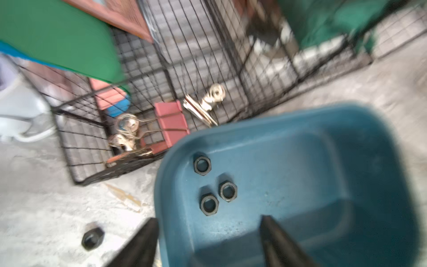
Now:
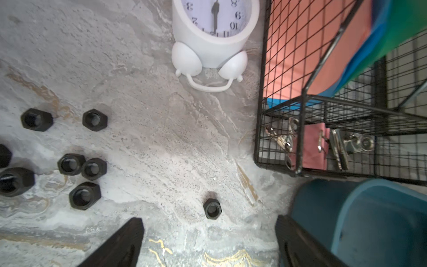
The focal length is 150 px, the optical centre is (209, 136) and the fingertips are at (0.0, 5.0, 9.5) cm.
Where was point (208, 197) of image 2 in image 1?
[88, 229]
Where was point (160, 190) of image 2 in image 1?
[38, 250]
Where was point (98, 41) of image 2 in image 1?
out of view
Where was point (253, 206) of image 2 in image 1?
[139, 212]
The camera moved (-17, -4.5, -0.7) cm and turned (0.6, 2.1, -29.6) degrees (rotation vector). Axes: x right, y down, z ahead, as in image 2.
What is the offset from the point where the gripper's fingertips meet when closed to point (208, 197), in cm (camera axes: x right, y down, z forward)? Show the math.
Match in image 1: (88, 229)
Lens distortion: small
Without the rotation = (88, 229) rotated by (-0.6, -2.1, 29.6) degrees = (46, 158)
Disparity in x = 46 - 208 = -162 px
Pixels from centre = 46 - 209 = -163 px
Depth = (focal length * move right - pixels from centre * move ahead) / disparity = (150 * (-17) - (-163) * (-0.7)) / (-162) = (-2550 - 114.1) / (-162) = -2664.1 / (-162) = 16.4 cm
Right of the camera ~ -0.2 cm
Down from the camera ~ 6.2 cm
Offset = (right, down, depth) - fingertips = (-0.2, 6.2, 16.4) - (0.0, 5.0, 9.5) = (-0.2, 1.2, 6.9) cm
Between the fingers? no
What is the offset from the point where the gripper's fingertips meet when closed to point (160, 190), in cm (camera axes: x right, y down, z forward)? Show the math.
Match in image 1: (38, 250)
Lens distortion: small
Without the rotation = (38, 250) rotated by (-0.6, -2.1, 29.6) degrees = (-13, 152)
Disparity in x = -13 - 160 = -173 px
Pixels from centre = -13 - 209 = -222 px
Depth = (focal length * move right - pixels from centre * move ahead) / disparity = (150 * (-17) - (-222) * (-0.7)) / (-173) = (-2550 - 155.4) / (-173) = -2705.4 / (-173) = 15.6 cm
Right of the camera ~ -5.1 cm
Down from the camera ~ 5.3 cm
Offset = (right, down, depth) - fingertips = (-5.1, 5.3, 15.6) - (0.0, 5.0, 9.5) = (-5.1, 0.3, 6.1) cm
Between the fingers? no
